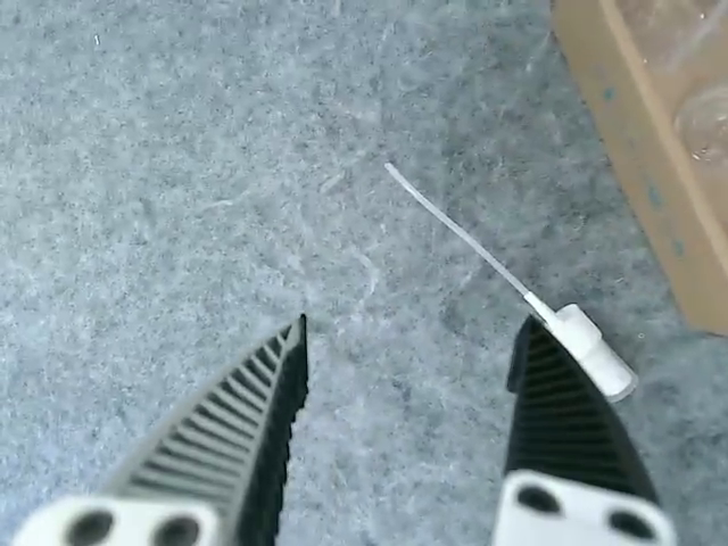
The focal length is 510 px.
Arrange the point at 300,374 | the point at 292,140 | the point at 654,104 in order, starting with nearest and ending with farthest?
the point at 300,374, the point at 654,104, the point at 292,140

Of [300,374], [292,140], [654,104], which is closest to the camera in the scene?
[300,374]

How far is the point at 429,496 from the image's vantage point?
240 mm

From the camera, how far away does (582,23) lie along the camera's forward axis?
0.20 metres

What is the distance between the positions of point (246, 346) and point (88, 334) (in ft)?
0.28

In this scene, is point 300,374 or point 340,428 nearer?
point 300,374

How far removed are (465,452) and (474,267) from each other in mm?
85

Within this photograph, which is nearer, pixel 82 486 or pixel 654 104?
pixel 654 104

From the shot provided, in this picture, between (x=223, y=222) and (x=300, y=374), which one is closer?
(x=300, y=374)

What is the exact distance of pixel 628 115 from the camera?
0.628 feet

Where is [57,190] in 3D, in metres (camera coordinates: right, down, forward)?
(-0.156, -0.044, 0.263)

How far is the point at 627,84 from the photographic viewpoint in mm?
182

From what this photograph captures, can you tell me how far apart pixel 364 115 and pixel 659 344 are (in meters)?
0.17

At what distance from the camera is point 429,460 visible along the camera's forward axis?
0.24 metres

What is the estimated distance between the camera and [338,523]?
24.7 cm

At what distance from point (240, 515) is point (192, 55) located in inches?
9.24

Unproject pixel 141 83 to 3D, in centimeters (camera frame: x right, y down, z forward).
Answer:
(-11.0, -9.6, 25.5)

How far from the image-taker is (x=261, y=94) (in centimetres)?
24.5

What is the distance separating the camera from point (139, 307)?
258mm

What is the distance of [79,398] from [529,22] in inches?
11.14

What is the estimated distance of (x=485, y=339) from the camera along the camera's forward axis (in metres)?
0.23

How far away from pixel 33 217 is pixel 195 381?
12.0cm

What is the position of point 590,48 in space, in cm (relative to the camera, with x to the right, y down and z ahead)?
(8.8, -8.8, 19.8)
